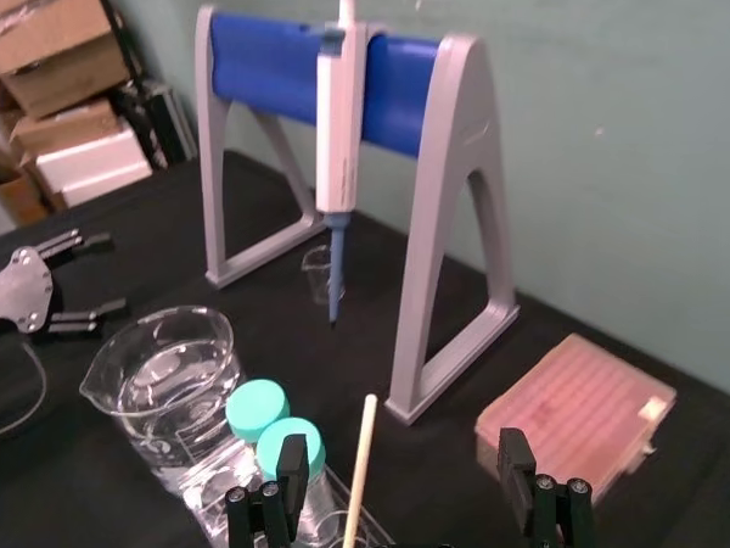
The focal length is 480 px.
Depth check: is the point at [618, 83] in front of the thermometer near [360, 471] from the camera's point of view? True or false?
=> False.
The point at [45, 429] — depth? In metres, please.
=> Around 0.427m.
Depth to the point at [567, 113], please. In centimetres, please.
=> Depth: 65.2cm.
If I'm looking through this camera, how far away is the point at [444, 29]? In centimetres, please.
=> I'd say 73.5cm.
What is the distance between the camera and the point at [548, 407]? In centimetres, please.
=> It's 32.7cm away.
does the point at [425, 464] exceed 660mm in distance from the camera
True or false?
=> False.
